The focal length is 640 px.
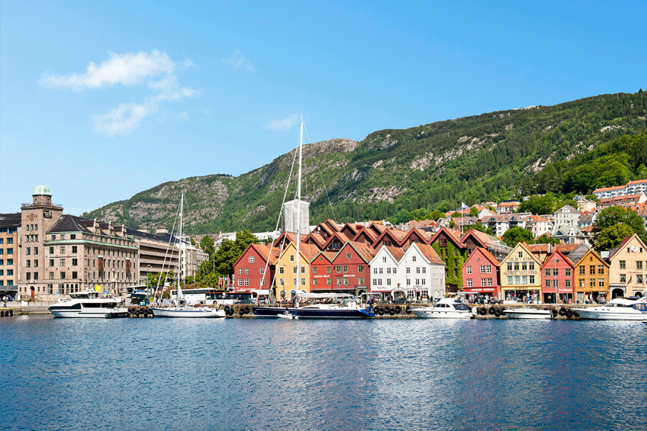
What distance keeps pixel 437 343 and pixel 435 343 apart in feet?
0.75

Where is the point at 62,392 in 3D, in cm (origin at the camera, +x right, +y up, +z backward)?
(-1774, -1202, -4316)

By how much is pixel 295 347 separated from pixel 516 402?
90.2ft

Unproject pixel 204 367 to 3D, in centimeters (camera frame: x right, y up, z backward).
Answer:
(-977, -1250, -5234)

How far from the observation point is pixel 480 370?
4850 centimetres

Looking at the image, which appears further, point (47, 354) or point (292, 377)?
point (47, 354)

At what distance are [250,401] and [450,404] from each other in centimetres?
1219

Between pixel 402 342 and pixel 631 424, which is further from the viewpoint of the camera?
pixel 402 342

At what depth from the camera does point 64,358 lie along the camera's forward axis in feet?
192

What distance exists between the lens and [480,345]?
203 feet

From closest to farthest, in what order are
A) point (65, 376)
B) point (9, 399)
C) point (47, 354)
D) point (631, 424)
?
1. point (631, 424)
2. point (9, 399)
3. point (65, 376)
4. point (47, 354)

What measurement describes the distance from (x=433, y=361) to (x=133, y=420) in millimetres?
26150

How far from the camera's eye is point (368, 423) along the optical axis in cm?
3391

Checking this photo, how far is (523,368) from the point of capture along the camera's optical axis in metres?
49.2

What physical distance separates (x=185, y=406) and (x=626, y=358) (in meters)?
36.5

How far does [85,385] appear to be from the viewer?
1790 inches

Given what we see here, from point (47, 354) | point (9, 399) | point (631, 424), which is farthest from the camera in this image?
point (47, 354)

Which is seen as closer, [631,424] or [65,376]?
[631,424]

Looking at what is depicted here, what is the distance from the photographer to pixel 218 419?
3534cm

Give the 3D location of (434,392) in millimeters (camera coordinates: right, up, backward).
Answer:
(7209, -11495, -41281)

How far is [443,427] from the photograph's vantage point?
33.1 meters

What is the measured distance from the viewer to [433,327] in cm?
7994

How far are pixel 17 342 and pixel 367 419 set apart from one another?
52344 mm
